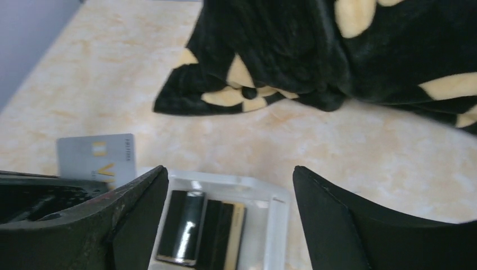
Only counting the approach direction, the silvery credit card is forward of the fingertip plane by 1.0 in.
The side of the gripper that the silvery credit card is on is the left.
